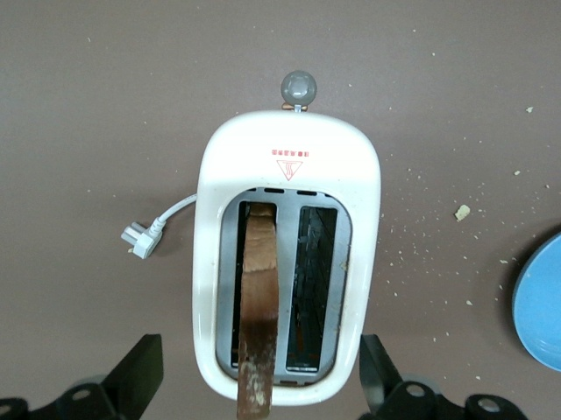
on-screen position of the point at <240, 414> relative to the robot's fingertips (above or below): below
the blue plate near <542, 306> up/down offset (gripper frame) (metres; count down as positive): 0.073
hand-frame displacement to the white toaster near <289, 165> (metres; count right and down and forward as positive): (0.014, -0.088, 0.064)
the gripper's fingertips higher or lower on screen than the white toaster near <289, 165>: lower
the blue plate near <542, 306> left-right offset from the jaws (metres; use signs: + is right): 0.327
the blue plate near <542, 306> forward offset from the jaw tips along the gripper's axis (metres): 0.243
